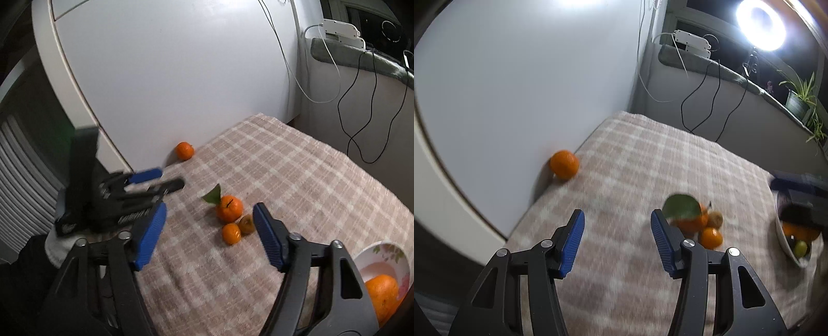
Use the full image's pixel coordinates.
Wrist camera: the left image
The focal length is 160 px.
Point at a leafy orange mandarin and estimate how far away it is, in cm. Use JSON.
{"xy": [229, 208], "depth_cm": 20.1}
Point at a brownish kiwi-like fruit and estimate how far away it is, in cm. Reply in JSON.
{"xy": [246, 223], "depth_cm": 18.9}
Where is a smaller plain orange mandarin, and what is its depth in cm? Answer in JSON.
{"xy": [231, 233], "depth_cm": 18.5}
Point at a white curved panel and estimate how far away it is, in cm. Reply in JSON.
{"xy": [168, 77], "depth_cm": 26.1}
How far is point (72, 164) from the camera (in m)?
0.104
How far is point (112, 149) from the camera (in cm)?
26.6
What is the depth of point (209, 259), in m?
0.181
